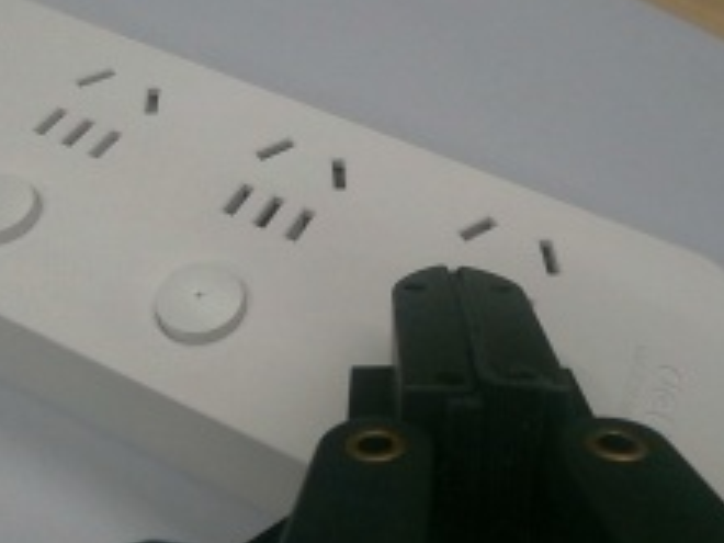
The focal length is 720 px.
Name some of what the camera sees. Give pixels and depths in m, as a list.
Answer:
- white power strip [87, 189]: 0.126 m

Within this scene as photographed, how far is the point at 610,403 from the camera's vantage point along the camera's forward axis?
106mm

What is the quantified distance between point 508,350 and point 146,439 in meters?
0.071

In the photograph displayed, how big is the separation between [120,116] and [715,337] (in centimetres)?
11.3

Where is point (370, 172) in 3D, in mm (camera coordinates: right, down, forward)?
(2, -18, 132)

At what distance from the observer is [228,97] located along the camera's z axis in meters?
0.142

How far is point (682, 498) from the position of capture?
62mm

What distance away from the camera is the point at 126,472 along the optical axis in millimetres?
128

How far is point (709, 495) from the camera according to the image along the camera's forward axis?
62mm

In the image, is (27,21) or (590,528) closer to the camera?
(590,528)

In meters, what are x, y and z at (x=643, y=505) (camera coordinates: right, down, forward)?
(0.024, 0.020, 0.061)

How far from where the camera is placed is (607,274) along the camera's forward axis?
0.121 metres

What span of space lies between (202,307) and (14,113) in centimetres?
6.0

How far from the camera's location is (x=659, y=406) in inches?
4.18

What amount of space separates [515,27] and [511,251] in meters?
0.117

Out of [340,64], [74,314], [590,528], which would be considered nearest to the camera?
[590,528]

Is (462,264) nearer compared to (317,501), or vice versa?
(317,501)

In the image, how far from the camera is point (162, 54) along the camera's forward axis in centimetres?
14.8
